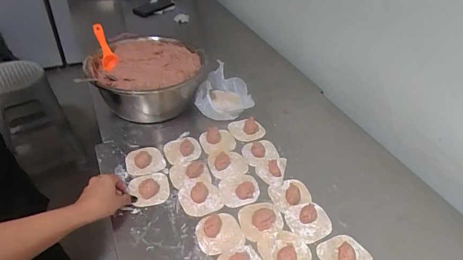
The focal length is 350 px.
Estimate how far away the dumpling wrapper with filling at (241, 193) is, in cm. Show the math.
Edge pixels: (221, 196), (258, 185)
Physical size ≈ 7.5 cm
Apparent size = √((258 - 221)² + (196 - 185)²) = 39 px
Depth = focal length × physical size / apparent size = 350 × 7.5 / 39 = 67.3 cm
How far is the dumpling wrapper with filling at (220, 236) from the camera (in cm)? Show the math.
Edge pixels: (197, 243), (239, 226)
Physical size ≈ 7.8 cm
Apparent size = √((239 - 197)² + (243 - 226)²) = 45 px
Depth = focal length × physical size / apparent size = 350 × 7.8 / 45 = 60.7 cm
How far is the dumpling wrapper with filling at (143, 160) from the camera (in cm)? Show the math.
Edge pixels: (125, 165), (164, 158)
Physical size ≈ 8.3 cm
Apparent size = √((164 - 125)² + (165 - 158)²) = 40 px
Depth = focal length × physical size / apparent size = 350 × 8.3 / 40 = 72.6 cm
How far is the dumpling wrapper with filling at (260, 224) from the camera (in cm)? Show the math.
Edge pixels: (241, 230), (279, 212)
Physical size ≈ 7.6 cm
Apparent size = √((279 - 241)² + (230 - 212)²) = 42 px
Depth = focal length × physical size / apparent size = 350 × 7.6 / 42 = 63.3 cm
